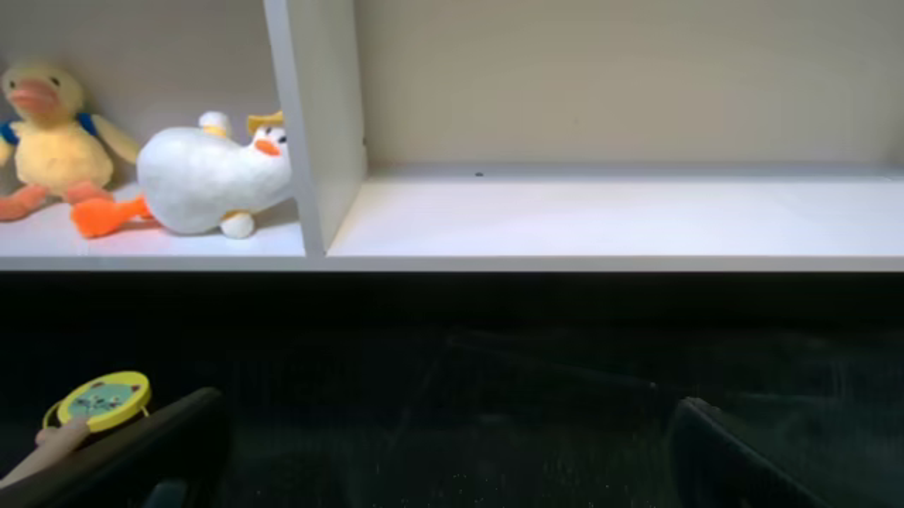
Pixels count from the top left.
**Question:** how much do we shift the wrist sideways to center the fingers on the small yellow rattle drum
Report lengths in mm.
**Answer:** 219 to the left

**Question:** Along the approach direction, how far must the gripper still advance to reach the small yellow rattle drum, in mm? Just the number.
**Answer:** 137

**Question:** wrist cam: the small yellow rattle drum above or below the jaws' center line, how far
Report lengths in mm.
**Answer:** 145 down

